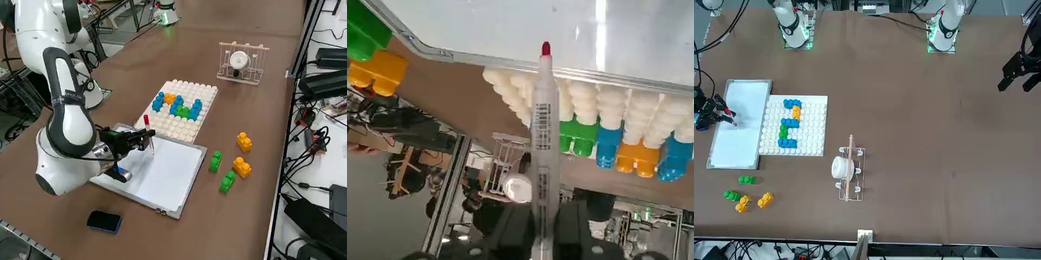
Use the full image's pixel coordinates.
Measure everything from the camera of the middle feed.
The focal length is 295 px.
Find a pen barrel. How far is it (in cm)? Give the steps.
Position in the image: (540, 166)
Endpoints: (531, 172), (560, 172)
Size in pixels = 560 − 531 = 29 px
Real size ≈ 1.3 cm
Distance = focal length × real size ÷ size in pixels = 295 × 1.3 ÷ 29 = 13.2 cm
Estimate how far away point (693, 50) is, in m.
0.21
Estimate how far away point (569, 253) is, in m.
0.11
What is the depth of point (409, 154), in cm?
155.3
